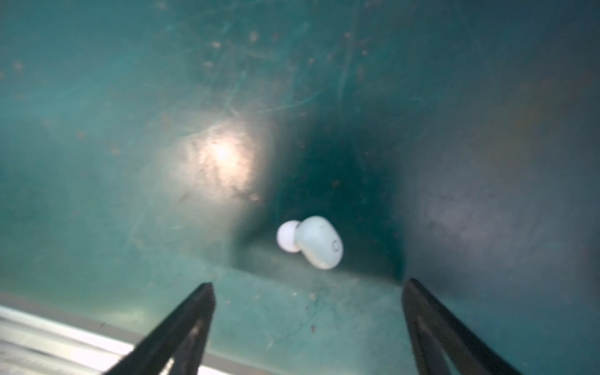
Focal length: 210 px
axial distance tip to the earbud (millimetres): 9
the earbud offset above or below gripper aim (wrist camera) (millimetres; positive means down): -25
